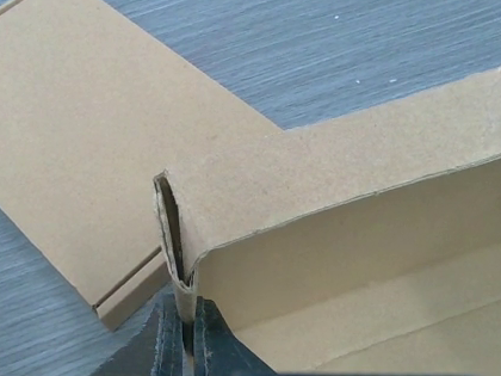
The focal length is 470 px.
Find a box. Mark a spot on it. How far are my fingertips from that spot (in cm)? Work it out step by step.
Where the fingertips would meet: at (187, 312), depth ~ 14.9 cm
Box: at (55, 99), depth ~ 25.9 cm
Ahead = object depth - fingertip depth = 25.9 - 14.9 = 11.0 cm
Right of the fingertips ~ -7.6 cm
Down from the fingertips ~ -10.4 cm
Total distance = sqrt(ahead**2 + right**2 + down**2) = sqrt(11.0**2 + (-7.6)**2 + (-10.4)**2) = 16.9 cm
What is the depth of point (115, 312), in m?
0.22
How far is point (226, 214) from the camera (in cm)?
12.4
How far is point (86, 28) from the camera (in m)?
0.28
